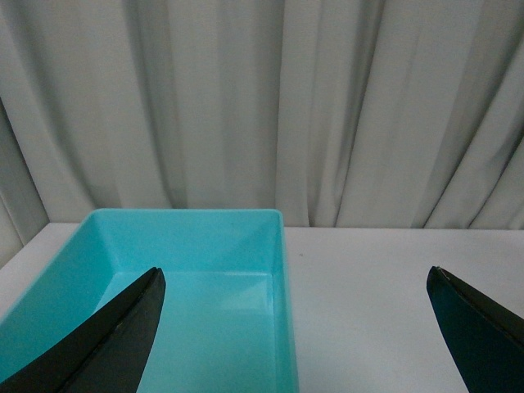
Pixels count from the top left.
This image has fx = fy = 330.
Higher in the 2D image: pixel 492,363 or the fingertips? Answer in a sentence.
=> The fingertips are higher in the 2D image.
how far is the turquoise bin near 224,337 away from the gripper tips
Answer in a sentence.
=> The distance from the fingertips to the turquoise bin near 224,337 is 30.3 centimetres.
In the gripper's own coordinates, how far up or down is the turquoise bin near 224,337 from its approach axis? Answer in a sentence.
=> The TCP, moving up or down in the tool frame to center on the turquoise bin near 224,337, needs to go 24.9 centimetres down.
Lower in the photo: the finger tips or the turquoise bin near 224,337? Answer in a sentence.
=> The turquoise bin near 224,337 is lower in the photo.
